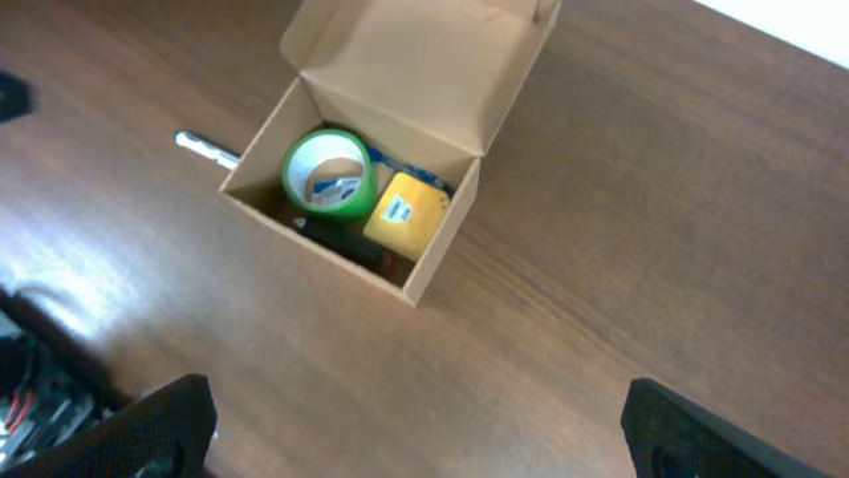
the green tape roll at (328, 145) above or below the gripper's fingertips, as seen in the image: above
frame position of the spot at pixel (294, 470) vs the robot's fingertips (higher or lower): lower
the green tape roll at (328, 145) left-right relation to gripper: left
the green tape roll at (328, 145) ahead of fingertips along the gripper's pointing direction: 38.0 cm
